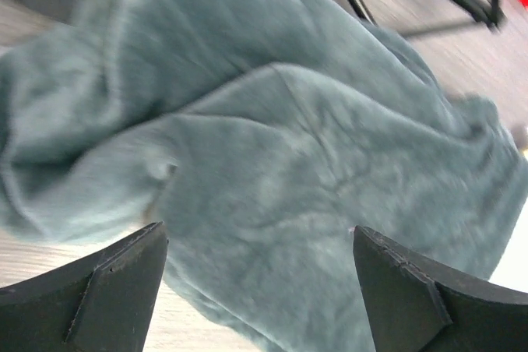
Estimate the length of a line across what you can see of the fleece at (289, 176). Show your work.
True span: about 53.1 cm
Opposite edges: (24, 42), (488, 278)
Apparent span = sqrt((488 - 24)^2 + (278 - 42)^2) = 521 px
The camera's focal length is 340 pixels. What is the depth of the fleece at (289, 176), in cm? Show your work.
Distance = focal length * true span / apparent span = 340 * 53.1 / 521 = 34.7 cm
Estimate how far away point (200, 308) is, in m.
0.34
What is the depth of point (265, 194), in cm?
34.0
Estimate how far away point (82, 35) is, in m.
0.26
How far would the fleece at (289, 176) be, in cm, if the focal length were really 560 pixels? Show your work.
Distance = focal length * true span / apparent span = 560 * 53.1 / 521 = 57.1 cm
